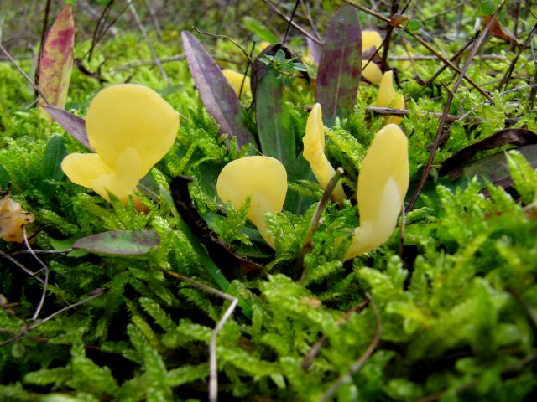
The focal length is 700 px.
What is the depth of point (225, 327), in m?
0.15
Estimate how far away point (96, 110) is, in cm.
16.2
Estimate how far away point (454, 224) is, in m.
0.16
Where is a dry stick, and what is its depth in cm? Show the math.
Location: (315, 224)
Edge pixels: (295, 277), (339, 167)
Size in the image = sqrt((339 - 295)**2 + (277 - 167)**2) = 118 px
Actual size ~ 2.7 cm
Distance = focal length * actual size / size in the image = 700 * 2.7 / 118 = 16.0 cm
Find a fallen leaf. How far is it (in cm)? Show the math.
Location: (57, 60)
Edge pixels: (48, 118), (65, 7)
Size in the image = sqrt((65 - 48)**2 + (118 - 7)**2) = 112 px
Actual size ~ 4.0 cm
Distance = focal length * actual size / size in the image = 700 * 4.0 / 112 = 25.0 cm
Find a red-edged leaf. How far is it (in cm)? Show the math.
Location: (340, 65)
Edge pixels: (332, 125), (347, 4)
Size in the image = sqrt((347 - 332)**2 + (125 - 4)**2) = 122 px
Actual size ~ 3.8 cm
Distance = focal length * actual size / size in the image = 700 * 3.8 / 122 = 21.8 cm
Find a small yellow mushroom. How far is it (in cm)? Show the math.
Location: (381, 189)
Edge pixels: (366, 251), (396, 126)
Size in the image = sqrt((396 - 366)**2 + (251 - 126)**2) = 129 px
Actual size ~ 2.9 cm
Distance = focal length * actual size / size in the image = 700 * 2.9 / 129 = 15.7 cm
